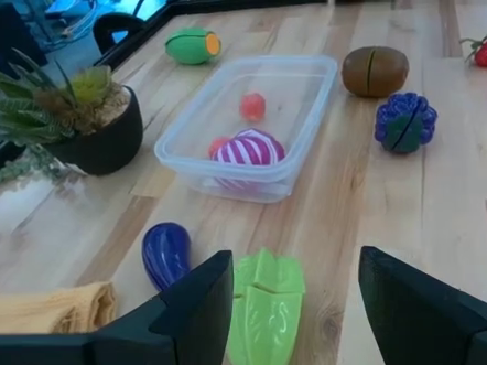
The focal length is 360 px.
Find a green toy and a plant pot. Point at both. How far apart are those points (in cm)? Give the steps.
Green toy: at (193, 44), depth ~ 49.0 cm
Plant pot: at (99, 152), depth ~ 33.6 cm
Offset in the image plane ~ 18.0 cm
Depth offset = 49.0 - 33.6 = 15.4 cm
Total distance = sqrt(offset in the image plane**2 + depth offset**2) = sqrt(18.0**2 + 15.4**2) = 23.7 cm
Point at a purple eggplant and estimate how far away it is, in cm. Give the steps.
Position in the image: (165, 240)
Edges: (142, 256), (188, 256)
Size in pixels = 188 - 142 = 46 px
Physical size ~ 3.2 cm
Depth = focal length * physical size / size in pixels = 360 * 3.2 / 46 = 25.0 cm
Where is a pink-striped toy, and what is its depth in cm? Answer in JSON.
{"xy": [253, 149], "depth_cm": 28.5}
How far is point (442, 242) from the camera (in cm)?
24.6
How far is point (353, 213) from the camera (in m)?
0.277
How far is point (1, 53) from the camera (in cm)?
285.3
